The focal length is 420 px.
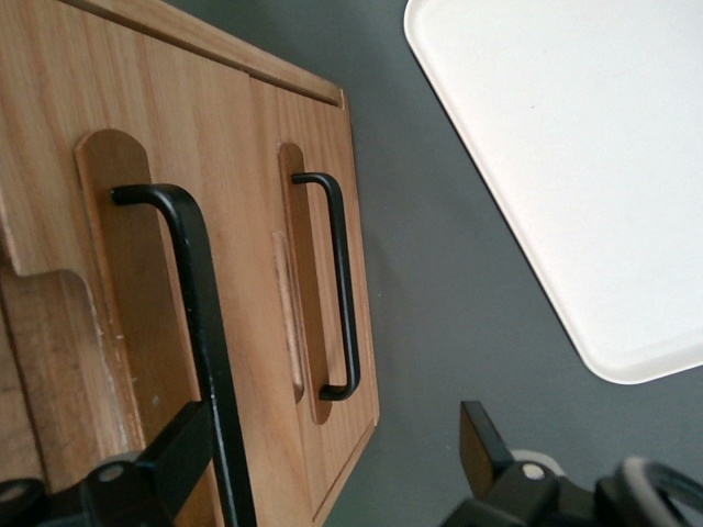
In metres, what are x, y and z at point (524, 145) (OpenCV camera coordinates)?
(0.143, -0.101, 0.360)

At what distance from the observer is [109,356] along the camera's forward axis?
163mm

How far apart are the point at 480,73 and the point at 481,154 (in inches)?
2.68

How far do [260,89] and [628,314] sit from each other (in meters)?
0.34

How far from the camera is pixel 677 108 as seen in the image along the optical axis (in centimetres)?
31.7

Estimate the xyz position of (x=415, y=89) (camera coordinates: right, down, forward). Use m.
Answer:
(0.054, -0.159, 0.384)

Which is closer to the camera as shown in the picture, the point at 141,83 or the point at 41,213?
the point at 41,213

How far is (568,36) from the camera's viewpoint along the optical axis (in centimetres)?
33.3

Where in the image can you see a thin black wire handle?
(197,317)

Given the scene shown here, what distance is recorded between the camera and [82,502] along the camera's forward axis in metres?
0.09

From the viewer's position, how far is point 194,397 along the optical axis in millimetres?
196

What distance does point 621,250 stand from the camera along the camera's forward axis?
0.35 meters

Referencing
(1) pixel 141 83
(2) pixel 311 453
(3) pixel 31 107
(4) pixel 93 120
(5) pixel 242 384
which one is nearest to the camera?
(3) pixel 31 107

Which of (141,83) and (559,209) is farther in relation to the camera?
(559,209)

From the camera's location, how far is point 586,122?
1.116ft

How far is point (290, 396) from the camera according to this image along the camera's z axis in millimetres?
286

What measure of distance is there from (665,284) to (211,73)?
37.1cm

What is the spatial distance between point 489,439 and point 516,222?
0.970 feet
